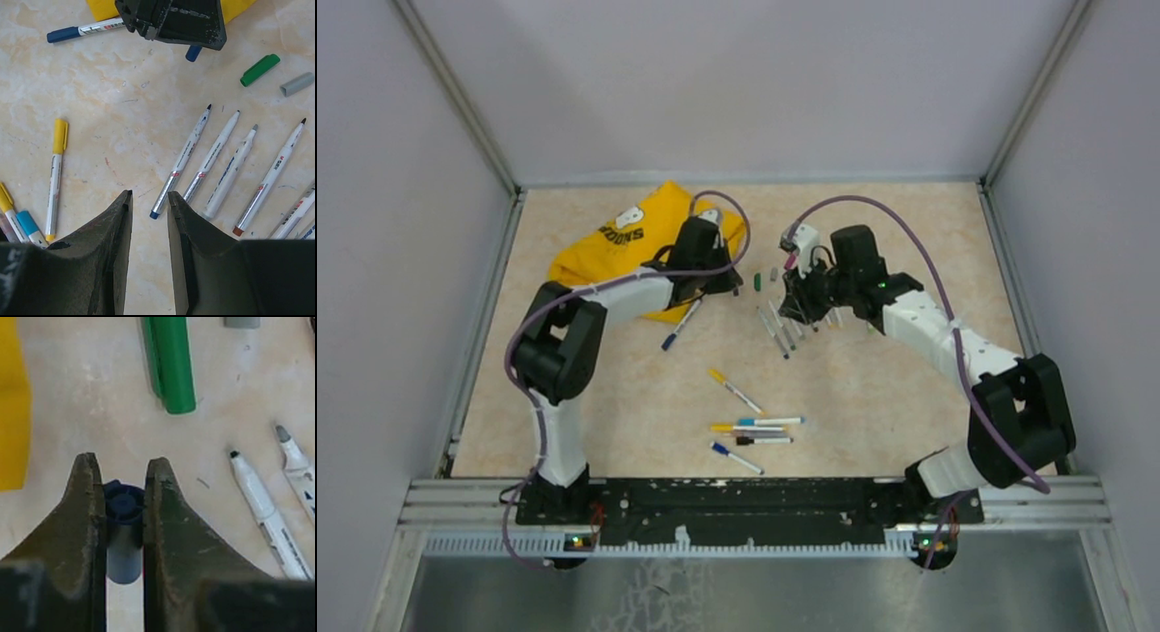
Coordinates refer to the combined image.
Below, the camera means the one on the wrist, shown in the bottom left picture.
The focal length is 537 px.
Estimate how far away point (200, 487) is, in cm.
21.0
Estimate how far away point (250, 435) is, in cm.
21.8
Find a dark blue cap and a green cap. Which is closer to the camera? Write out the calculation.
Dark blue cap: pixel (123, 515), depth ≈ 11.2 cm
Green cap: pixel (169, 354), depth ≈ 18.9 cm
Comparison: 11.2 < 18.9
Closer to the camera: dark blue cap
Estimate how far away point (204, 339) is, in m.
0.204
